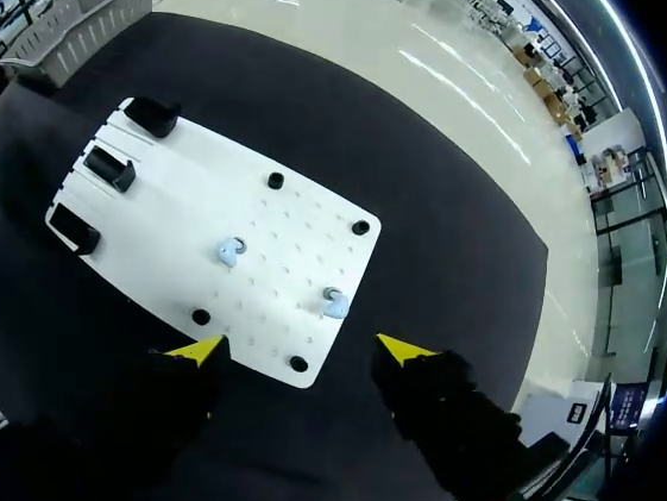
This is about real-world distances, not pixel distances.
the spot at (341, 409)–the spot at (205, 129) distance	276 mm
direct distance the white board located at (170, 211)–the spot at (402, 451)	320 mm
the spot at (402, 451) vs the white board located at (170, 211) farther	the spot at (402, 451)
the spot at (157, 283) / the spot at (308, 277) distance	119 mm
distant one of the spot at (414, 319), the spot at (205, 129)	the spot at (414, 319)
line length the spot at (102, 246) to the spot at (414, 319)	284 mm
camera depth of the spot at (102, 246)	140 mm
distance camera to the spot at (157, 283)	154 mm
